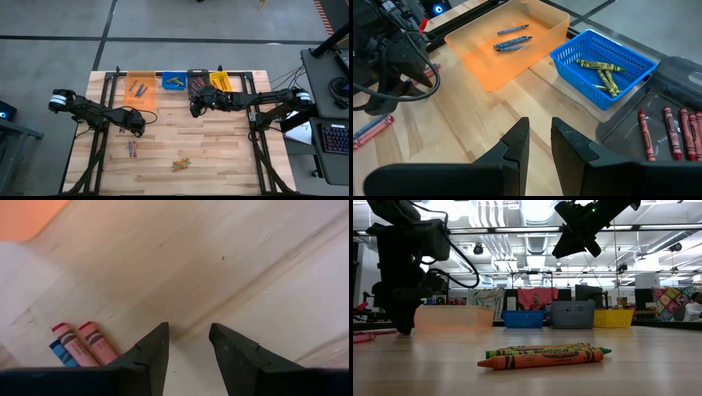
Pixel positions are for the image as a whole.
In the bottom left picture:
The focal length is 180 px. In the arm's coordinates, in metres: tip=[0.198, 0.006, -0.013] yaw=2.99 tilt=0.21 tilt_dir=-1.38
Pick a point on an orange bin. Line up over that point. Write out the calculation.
Orange bin: at (27, 216)
Going straight down, the gripper lands at: (192, 330)
Gap right in the picture: about -0.100 m
Gap up in the picture: about 0.071 m
Picture right, in the arm's axes = (cos(yaw), sin(yaw)) = (cos(2.99), sin(2.99)) = (-0.989, 0.151)
Picture up, in the arm's axes = (-sin(yaw), cos(yaw)) = (-0.151, -0.989)
Move = gap right * picture right + gap up * picture up = -0.100 * (-0.989, 0.151) + 0.071 * (-0.151, -0.989) = (0.088, -0.085) m
Target = tip + move = (0.198, 0.006) + (0.088, -0.085) = (0.286, -0.079) m
Distance to move = sqrt(0.088^2 + (-0.085)^2) = 0.122 m
Lined up to begin with (within 0.02 m)? 0.122 >= 0.02, so no
